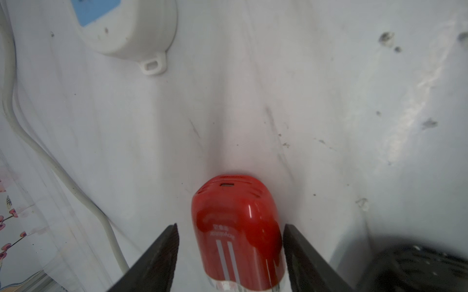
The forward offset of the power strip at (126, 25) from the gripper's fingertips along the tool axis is 2.8 centimetres.
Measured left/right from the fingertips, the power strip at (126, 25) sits 4.9 centimetres to the left.
